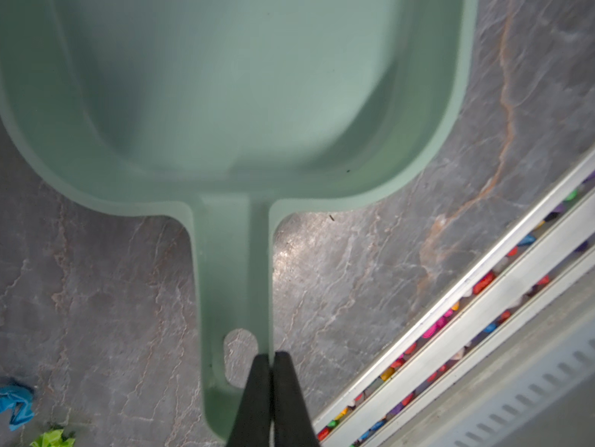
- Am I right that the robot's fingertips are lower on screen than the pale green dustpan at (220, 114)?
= yes
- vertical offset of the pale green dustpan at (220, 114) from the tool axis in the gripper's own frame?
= up by 78 millimeters
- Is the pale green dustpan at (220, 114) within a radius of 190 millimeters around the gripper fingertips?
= yes
